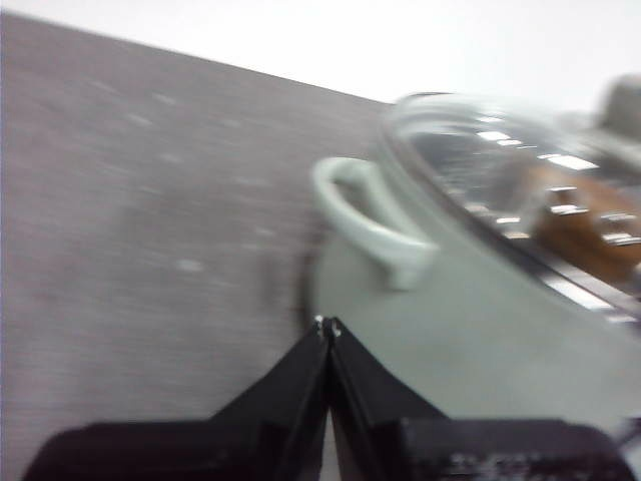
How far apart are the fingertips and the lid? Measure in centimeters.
12.2
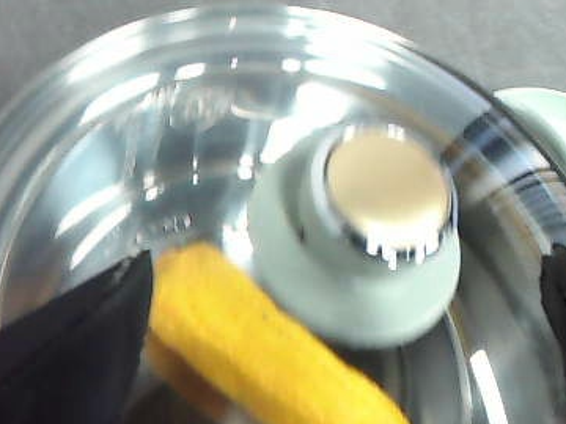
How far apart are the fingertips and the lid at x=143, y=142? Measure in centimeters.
17.0
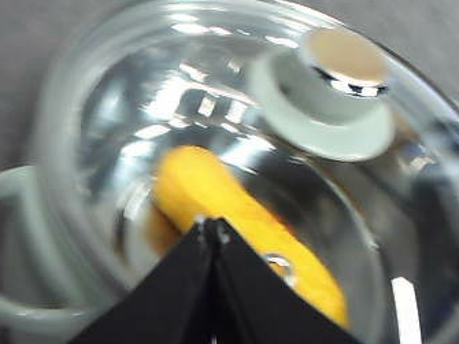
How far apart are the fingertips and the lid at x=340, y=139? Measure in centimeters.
14.6
